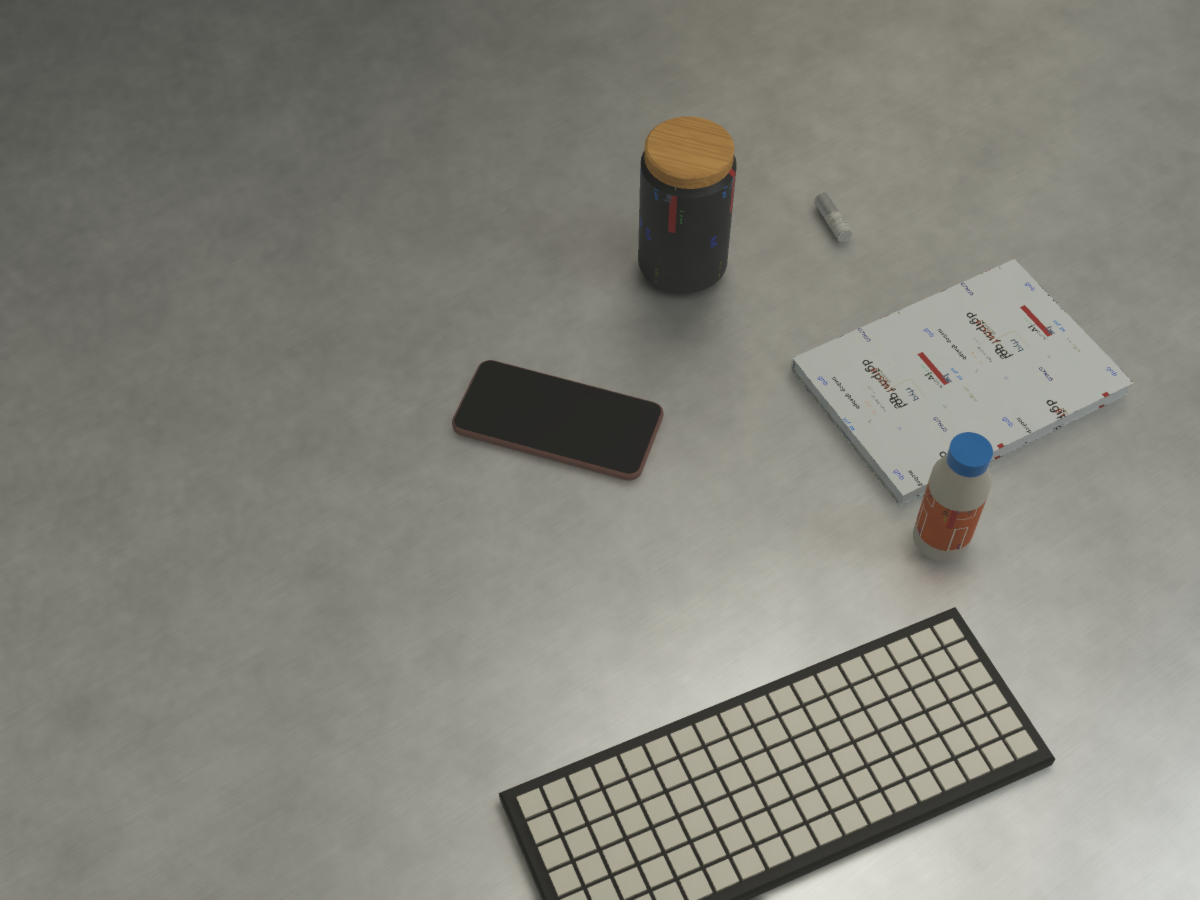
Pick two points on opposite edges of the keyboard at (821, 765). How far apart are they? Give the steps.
Physical size: about 35.7 cm
Endpoints: (534, 882), (1008, 689)
Size in pixels = sqrt((1008 - 534)^2 + (882 - 689)^2) = 512 px
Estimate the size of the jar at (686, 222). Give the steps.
Physical size: about 15.0 cm
Endpoints: (685, 292), (689, 116)
Size in pixels = sqrt((689 - 685)^2 + (292 - 116)^2) = 176 px
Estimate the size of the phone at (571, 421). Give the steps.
Physical size: about 15.9 cm
Endpoints: (465, 393), (652, 444)
Size in pixels = sqrt((652 - 465)^2 + (444 - 393)^2) = 194 px
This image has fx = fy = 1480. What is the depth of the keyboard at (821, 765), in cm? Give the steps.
Depth = focal length * physical size / size in pixels = 1480 * 35.7 / 512 = 103.2 cm
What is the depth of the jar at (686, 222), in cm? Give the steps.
Depth = focal length * physical size / size in pixels = 1480 * 15.0 / 176 = 126.1 cm
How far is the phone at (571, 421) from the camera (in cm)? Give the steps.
Depth = focal length * physical size / size in pixels = 1480 * 15.9 / 194 = 121.3 cm
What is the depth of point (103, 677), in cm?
106.4
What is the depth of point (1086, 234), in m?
1.314
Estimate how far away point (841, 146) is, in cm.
138.1
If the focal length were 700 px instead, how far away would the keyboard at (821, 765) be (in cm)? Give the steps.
Depth = focal length * physical size / size in pixels = 700 * 35.7 / 512 = 48.8 cm
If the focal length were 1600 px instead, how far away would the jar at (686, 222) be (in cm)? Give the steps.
Depth = focal length * physical size / size in pixels = 1600 * 15.0 / 176 = 136.4 cm
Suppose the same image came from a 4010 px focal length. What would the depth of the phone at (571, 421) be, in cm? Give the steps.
Depth = focal length * physical size / size in pixels = 4010 * 15.9 / 194 = 328.7 cm
